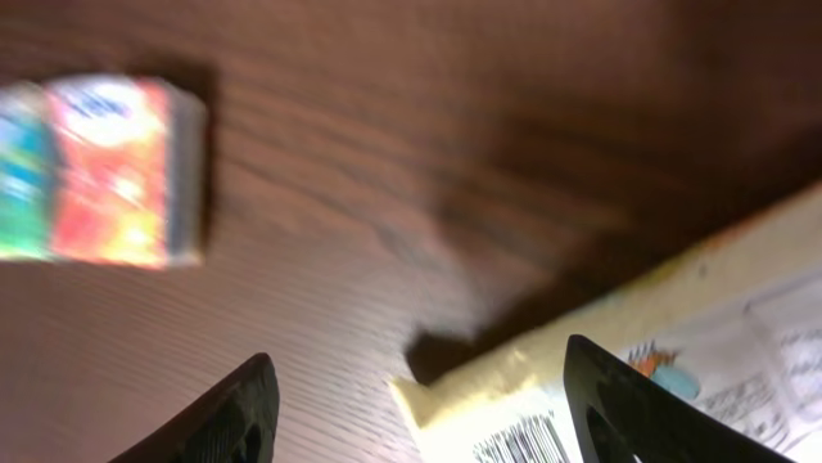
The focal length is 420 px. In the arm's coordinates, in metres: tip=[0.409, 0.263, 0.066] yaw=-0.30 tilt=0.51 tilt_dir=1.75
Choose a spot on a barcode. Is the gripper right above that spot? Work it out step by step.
Barcode: pixel (523, 444)
Where the gripper would land: (453, 323)
Gap right in the picture ≈ 0.026 m
Gap up in the picture ≈ -0.027 m
Picture right, in the arm's axes = (cos(yaw), sin(yaw)) = (cos(-0.30), sin(-0.30)) = (0.955, -0.296)
Picture up, in the arm's axes = (-sin(yaw), cos(yaw)) = (0.296, 0.955)
Move = gap right * picture right + gap up * picture up = 0.026 * (0.955, -0.296) + (-0.027) * (0.296, 0.955) = (0.017, -0.033) m
New position = tip + move = (0.409, 0.263) + (0.017, -0.033) = (0.426, 0.230) m
Length of the move = sqrt(0.017^2 + (-0.033)^2) = 0.037 m
Lined up (within 0.02 m)? 0.037 >= 0.02, so no
